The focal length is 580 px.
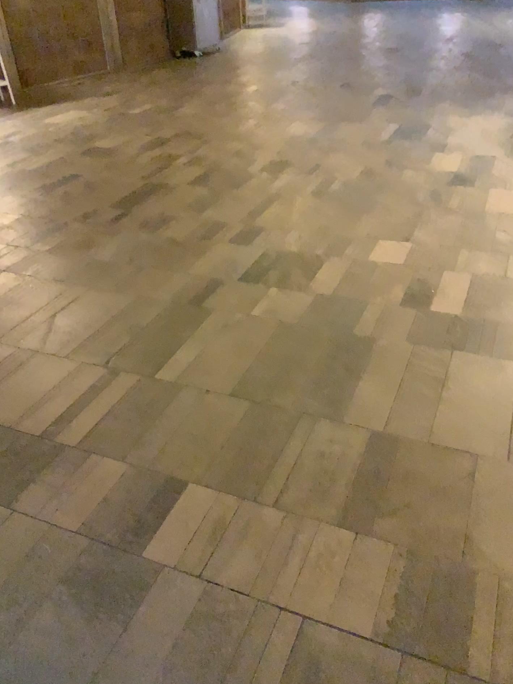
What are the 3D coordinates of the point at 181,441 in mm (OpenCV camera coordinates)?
(-271, 359, 2094)

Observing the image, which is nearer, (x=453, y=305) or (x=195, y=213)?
(x=453, y=305)

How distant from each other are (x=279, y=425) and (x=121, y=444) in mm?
577

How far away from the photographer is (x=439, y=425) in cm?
210

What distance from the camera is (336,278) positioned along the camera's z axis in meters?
3.08

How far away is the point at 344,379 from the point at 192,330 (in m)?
0.78

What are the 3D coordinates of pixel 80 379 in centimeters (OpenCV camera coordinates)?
(-74, 16, 245)

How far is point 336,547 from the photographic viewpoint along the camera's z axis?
1695 millimetres

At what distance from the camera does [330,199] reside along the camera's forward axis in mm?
4047

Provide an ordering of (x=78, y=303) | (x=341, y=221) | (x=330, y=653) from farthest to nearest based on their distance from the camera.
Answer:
(x=341, y=221), (x=78, y=303), (x=330, y=653)

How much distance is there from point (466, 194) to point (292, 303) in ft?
6.17

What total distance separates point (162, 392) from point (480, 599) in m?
1.35

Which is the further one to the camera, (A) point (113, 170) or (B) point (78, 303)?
(A) point (113, 170)

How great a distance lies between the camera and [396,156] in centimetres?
469

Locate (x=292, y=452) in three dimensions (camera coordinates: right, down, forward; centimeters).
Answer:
(13, 39, 203)

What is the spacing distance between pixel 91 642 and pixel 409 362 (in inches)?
61.4

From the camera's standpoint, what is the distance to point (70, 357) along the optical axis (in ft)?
8.52

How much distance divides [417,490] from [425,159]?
136 inches

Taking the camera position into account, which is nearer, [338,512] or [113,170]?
[338,512]

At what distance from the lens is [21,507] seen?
1.88 meters

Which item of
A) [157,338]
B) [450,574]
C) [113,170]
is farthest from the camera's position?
[113,170]

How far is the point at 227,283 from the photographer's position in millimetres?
3095

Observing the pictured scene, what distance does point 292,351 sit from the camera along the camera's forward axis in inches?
99.6
